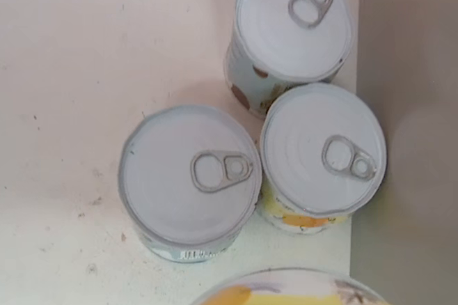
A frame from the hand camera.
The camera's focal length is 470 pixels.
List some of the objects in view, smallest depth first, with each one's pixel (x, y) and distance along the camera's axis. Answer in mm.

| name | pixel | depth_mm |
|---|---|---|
| white tin can | [190, 177] | 247 |
| white tin can | [324, 154] | 267 |

